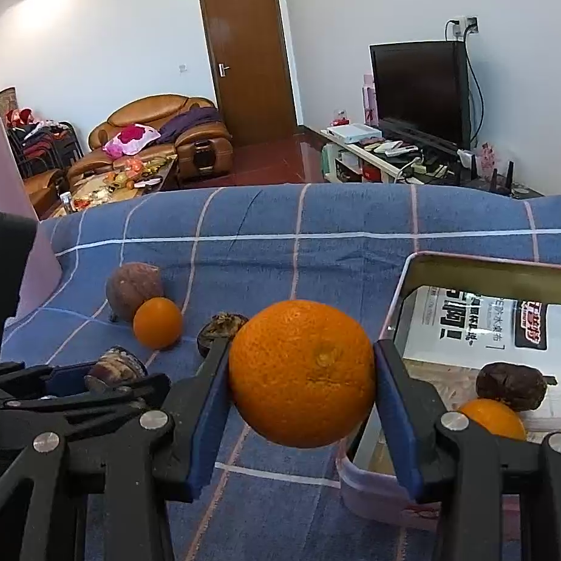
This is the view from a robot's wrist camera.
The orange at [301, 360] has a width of 4.1 cm.
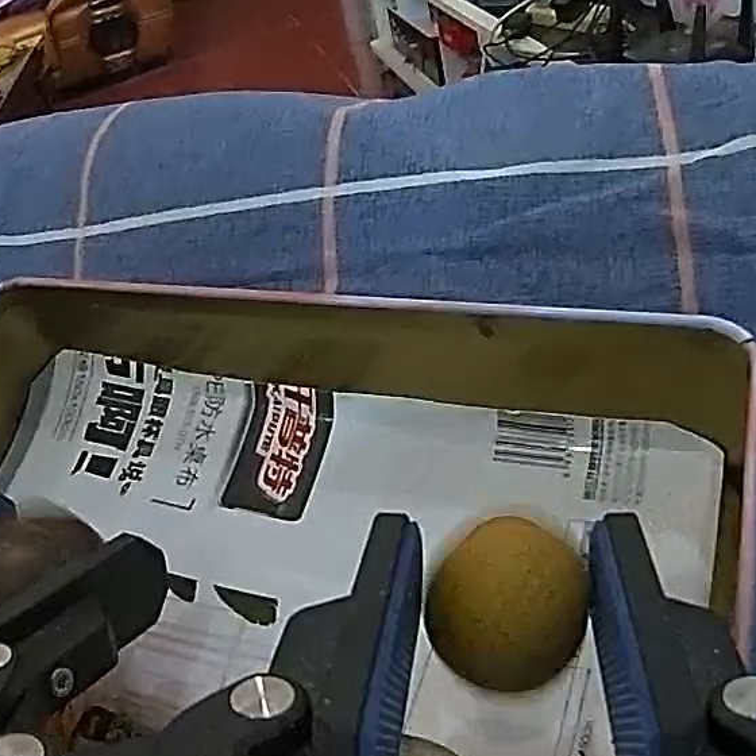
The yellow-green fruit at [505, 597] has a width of 2.2 cm.
